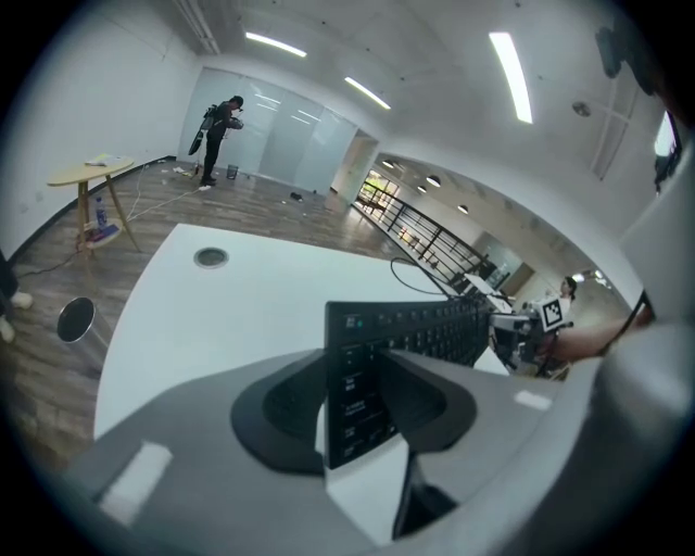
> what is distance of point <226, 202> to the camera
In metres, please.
1.90 metres.
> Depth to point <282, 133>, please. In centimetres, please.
317 centimetres.
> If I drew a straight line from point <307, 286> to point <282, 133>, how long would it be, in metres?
4.79 metres.
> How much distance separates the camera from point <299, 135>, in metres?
3.37 metres.
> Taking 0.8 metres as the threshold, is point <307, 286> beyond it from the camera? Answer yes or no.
No.
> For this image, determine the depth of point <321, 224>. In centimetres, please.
277 centimetres.
